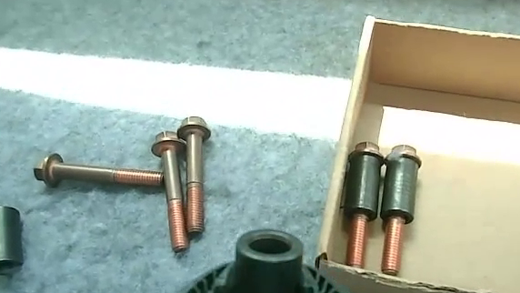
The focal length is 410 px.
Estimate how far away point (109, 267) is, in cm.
22.2
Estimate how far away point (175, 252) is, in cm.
22.4
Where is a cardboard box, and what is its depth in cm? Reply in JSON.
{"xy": [478, 99], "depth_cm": 26.9}
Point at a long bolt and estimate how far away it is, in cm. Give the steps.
Position in the image: (52, 170)
Opposite edges: (34, 170), (140, 169)
Span in the image = √((140 − 34)² + (170 − 169)²) = 106 px
True span ≈ 5.9 cm
Depth = focal length × true span / span in the image = 410 × 5.9 / 106 = 22.8 cm
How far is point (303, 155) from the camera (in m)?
0.25
